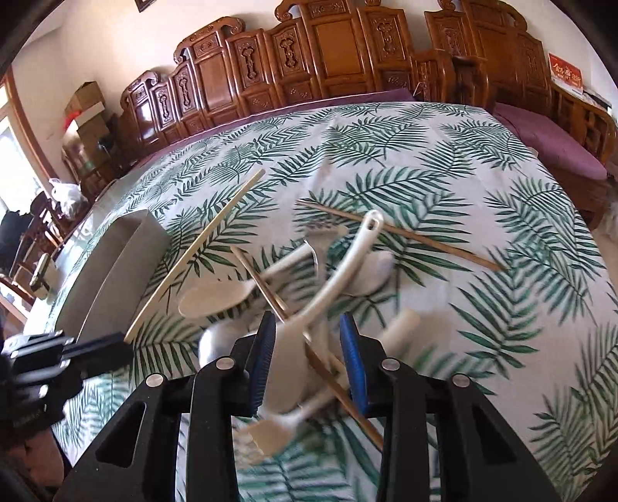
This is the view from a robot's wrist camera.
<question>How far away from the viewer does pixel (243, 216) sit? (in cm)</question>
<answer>Somewhere near 26.2 centimeters.</answer>
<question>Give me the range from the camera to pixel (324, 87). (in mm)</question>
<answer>Approximately 925 millimeters.</answer>
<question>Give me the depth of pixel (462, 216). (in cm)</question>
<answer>About 18.8 centimeters.</answer>
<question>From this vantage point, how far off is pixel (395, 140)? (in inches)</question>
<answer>Maybe 11.9 inches.</answer>
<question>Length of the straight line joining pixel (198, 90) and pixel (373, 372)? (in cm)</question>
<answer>~159.5 centimeters</answer>
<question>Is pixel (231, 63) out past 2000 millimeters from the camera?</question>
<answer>No.</answer>
